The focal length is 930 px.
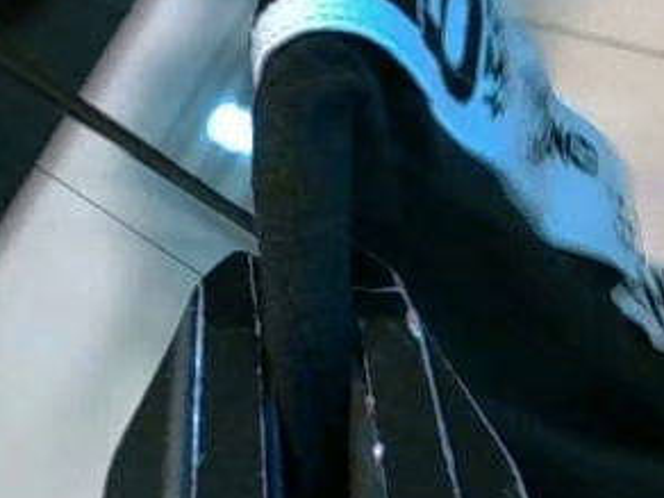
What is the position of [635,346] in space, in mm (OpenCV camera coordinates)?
(52, 16, 169)

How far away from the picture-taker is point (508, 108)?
15.0cm

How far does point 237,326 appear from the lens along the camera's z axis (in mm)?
85

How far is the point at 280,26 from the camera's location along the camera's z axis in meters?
0.107

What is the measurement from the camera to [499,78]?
147mm

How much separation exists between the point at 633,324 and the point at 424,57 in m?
0.083

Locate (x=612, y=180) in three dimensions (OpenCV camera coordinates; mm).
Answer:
(60, -15, 206)

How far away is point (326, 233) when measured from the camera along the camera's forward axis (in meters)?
0.087

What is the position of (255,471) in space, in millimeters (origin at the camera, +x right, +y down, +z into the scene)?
(-6, 17, 72)

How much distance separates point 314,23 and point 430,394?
1.86 inches

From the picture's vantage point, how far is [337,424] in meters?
0.080

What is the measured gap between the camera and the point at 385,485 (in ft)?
0.236

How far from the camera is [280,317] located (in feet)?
0.270

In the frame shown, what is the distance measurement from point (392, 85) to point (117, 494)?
5.9cm

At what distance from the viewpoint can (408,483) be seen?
72mm
